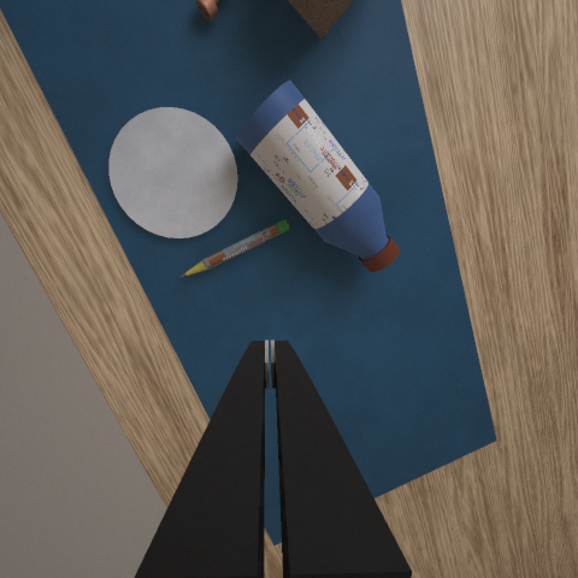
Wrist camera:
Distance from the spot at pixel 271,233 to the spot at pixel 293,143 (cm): 7 cm
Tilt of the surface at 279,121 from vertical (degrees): 82°
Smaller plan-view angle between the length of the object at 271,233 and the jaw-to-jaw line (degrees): 25°
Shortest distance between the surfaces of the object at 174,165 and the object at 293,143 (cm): 1 cm
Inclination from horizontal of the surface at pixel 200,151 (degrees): 0°
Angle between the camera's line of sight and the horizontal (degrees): 73°
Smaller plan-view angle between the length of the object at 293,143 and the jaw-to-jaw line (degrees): 48°
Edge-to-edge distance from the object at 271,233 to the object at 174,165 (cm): 2 cm
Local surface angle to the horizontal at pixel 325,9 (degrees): 90°
